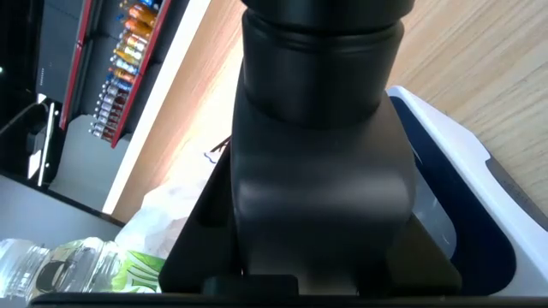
Is the gap between the camera and the spot at (x=439, y=216) smaller than 6 inches? Answer yes or no.
Answer: Yes.
Is the gap between the camera and the spot at (x=129, y=38) smaller than 91 inches? Answer yes or no.
Answer: Yes.
Is the gap between the camera and the spot at (x=112, y=55) smaller than 30 inches? Answer yes or no.
Answer: No.
Is the gap between the camera and the spot at (x=146, y=214) smaller than 20 inches? Answer yes or no.
Answer: Yes.
